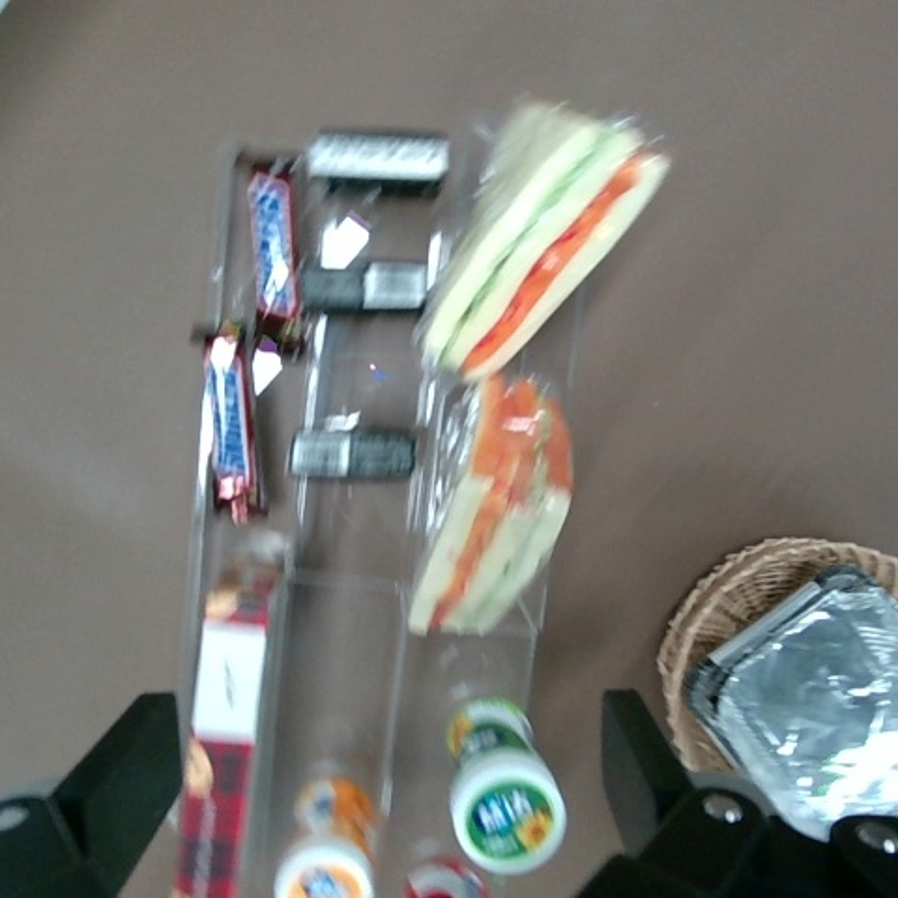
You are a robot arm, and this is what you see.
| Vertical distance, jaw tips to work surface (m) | 0.407 |
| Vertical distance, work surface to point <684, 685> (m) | 0.044 |
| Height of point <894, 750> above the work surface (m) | 0.076 |
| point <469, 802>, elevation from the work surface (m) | 0.221 |
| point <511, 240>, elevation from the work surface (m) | 0.206 |
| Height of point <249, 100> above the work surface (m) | 0.000 |
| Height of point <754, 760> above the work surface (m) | 0.073 |
